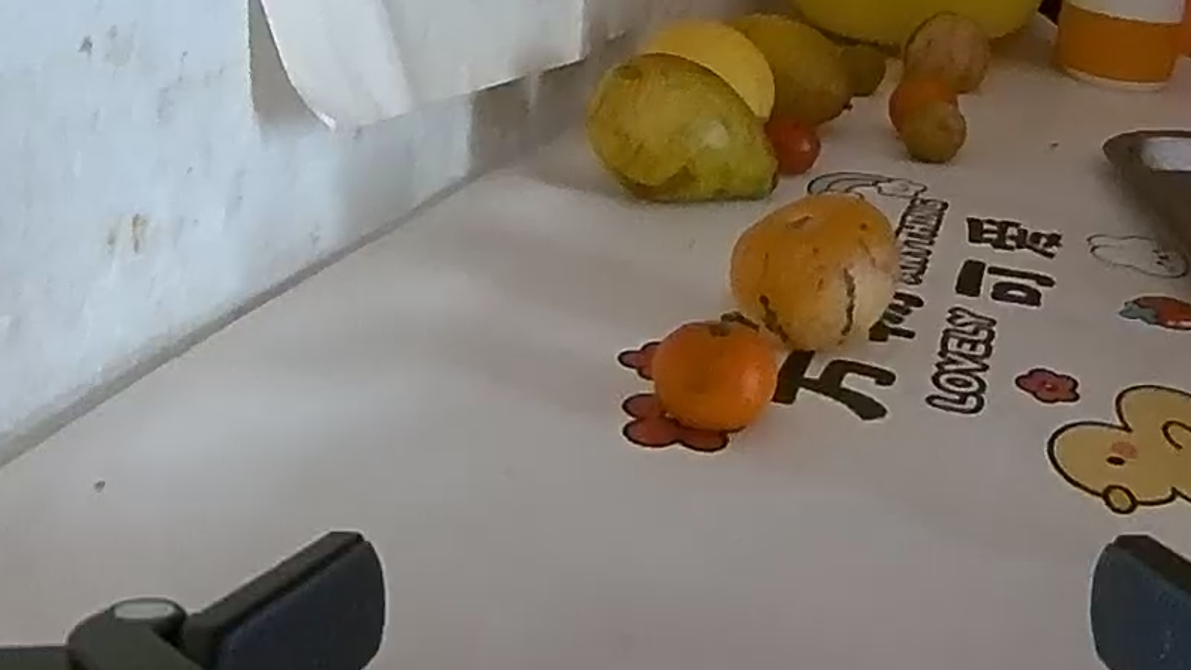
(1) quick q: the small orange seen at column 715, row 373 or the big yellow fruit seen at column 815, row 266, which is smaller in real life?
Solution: The small orange
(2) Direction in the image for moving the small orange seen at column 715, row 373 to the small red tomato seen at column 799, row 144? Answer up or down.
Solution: Up
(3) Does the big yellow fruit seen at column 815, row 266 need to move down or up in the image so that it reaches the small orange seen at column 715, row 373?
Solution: Down
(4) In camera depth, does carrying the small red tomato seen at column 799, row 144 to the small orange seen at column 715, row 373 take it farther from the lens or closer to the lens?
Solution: Closer
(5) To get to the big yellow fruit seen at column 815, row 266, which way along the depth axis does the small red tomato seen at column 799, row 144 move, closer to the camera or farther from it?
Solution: Closer
